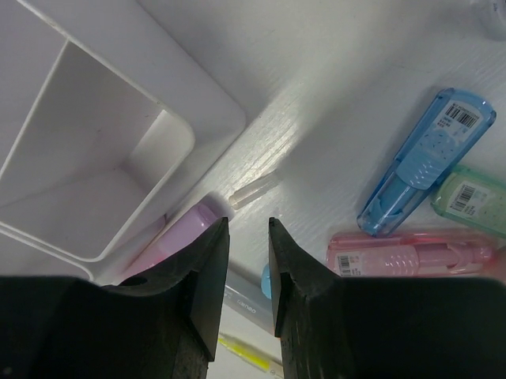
What size is the blue eraser along its longest edge? Roughly is fine. Write numbers in words.
Eighty-four millimetres

Does the width of the blue eraser exceed 10 millimetres? (Y/N)
Y

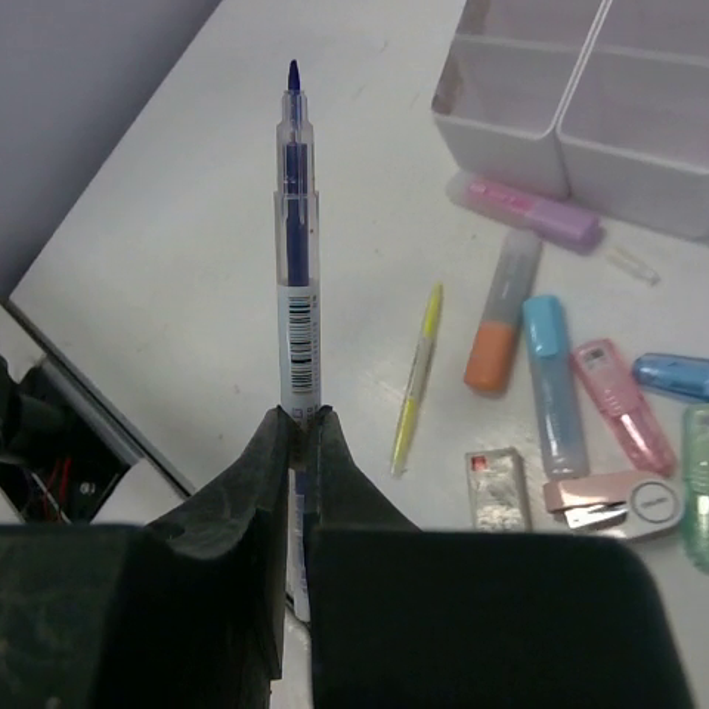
What size is the blue marker seen at (548, 381) along its longest edge? Roughly is fine. Write numbers in words.
One hundred thirteen millimetres

Does the width of the blue marker seen at (548, 381) exceed 10 millimetres? (Y/N)
Y

